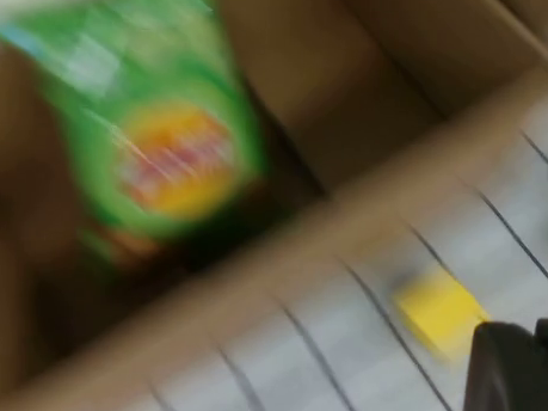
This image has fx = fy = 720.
Report the depth value at the yellow cube. Answer in m. Answer "not visible" if you can't see it. Answer: Estimated at 0.434 m.
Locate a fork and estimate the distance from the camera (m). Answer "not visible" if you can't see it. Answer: not visible
